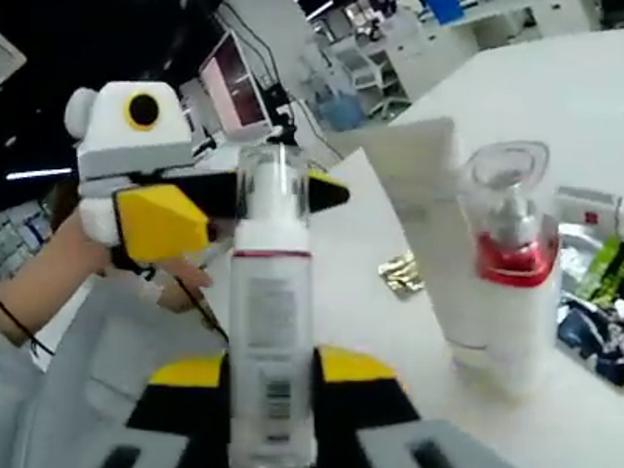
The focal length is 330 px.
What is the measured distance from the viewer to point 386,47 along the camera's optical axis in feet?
8.612

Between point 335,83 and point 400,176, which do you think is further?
point 335,83

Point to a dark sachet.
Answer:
[615, 310]

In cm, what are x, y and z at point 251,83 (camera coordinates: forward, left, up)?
(61.6, 12.1, 31.1)

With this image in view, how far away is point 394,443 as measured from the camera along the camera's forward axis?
6.0 centimetres

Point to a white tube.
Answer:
(593, 209)

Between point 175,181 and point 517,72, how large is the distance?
0.809 meters

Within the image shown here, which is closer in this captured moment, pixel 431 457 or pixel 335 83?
pixel 431 457

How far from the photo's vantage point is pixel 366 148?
162 millimetres

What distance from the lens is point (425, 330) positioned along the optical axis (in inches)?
10.42

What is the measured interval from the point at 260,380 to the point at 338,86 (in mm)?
3798

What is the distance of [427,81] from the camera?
2540mm

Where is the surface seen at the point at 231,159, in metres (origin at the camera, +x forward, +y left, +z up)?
(0.699, 0.179, 0.166)

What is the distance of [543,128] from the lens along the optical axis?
0.389 metres

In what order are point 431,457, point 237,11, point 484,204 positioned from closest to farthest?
point 431,457
point 484,204
point 237,11

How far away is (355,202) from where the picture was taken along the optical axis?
524 mm

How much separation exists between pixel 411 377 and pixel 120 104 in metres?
0.287

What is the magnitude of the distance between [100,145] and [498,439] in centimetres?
31.2

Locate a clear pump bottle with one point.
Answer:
(274, 300)

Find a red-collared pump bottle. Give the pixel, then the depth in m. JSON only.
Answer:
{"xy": [511, 263], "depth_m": 0.117}

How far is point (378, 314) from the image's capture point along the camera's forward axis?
30.9 cm
